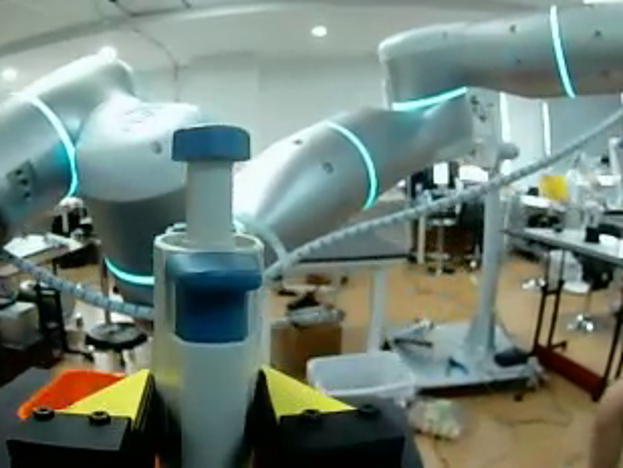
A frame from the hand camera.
From where the picture was taken, the spot at (244, 35) is about 4.18 metres away.
From the look of it, the spot at (440, 293) is 3.74 metres from the camera.
The z-distance from the camera to the spot at (519, 412) is 1.80 metres.
